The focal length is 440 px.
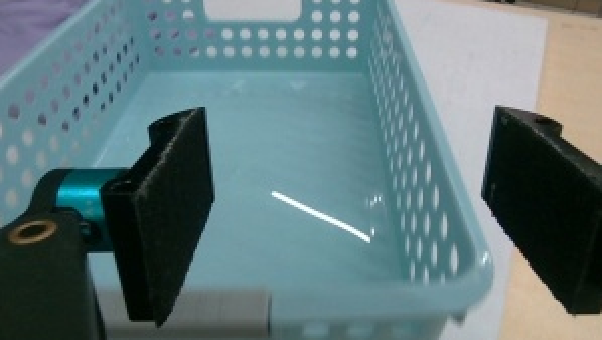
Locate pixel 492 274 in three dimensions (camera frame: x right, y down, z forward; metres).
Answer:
(0.058, 0.032, 0.130)

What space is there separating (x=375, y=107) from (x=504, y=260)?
151 mm

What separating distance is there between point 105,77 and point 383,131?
0.664ft

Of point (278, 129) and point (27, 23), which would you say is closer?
point (278, 129)

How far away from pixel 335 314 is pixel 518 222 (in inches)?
2.26

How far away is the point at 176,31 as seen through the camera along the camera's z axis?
0.371 m

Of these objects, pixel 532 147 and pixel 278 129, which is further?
pixel 278 129

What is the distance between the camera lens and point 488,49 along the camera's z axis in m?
0.422

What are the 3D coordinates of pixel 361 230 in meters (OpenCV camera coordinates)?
(0.034, 0.034, 0.248)

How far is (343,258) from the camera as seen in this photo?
0.767 ft

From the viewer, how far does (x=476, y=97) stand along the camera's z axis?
1.155 ft

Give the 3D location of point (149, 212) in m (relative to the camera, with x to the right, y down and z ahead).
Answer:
(-0.026, 0.007, 0.077)

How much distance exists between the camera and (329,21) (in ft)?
1.185

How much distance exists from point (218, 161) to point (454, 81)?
0.703 feet

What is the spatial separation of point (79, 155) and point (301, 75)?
0.192 meters

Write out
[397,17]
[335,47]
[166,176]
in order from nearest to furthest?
[166,176] → [397,17] → [335,47]

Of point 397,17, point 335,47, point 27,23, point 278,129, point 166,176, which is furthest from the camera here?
point 27,23

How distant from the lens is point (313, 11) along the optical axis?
35.7 centimetres

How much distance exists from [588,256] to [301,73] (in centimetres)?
33.6

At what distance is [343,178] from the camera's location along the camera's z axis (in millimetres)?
282

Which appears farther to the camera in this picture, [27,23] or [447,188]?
[27,23]

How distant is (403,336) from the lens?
0.147 metres

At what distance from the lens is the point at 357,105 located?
34.7cm
